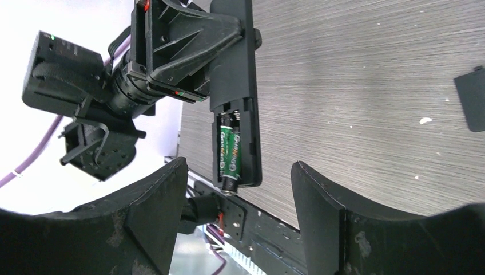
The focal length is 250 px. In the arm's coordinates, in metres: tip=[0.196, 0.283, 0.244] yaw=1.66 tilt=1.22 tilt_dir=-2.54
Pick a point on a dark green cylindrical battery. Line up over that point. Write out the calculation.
Dark green cylindrical battery: pixel (231, 176)
Going straight down, the gripper lands at: (239, 166)
Offset right in the picture ~ -0.004 m
Offset up in the picture ~ -0.006 m
Picture right, in the arm's axes = (cos(yaw), sin(yaw)) = (cos(1.66), sin(1.66)) = (-0.089, 0.996)
Picture up, in the arm's axes = (-sin(yaw), cos(yaw)) = (-0.996, -0.089)
Move = offset right * picture right + offset up * picture up = -0.004 * (-0.089, 0.996) + (-0.006) * (-0.996, -0.089) = (0.006, -0.003) m
Target = tip + move = (0.196, 0.283) + (0.006, -0.003) = (0.202, 0.280) m
Length of the move = sqrt(0.006**2 + (-0.003)**2) = 0.007 m
Lined up before the move (within 0.02 m)? 0.007 < 0.02, so yes
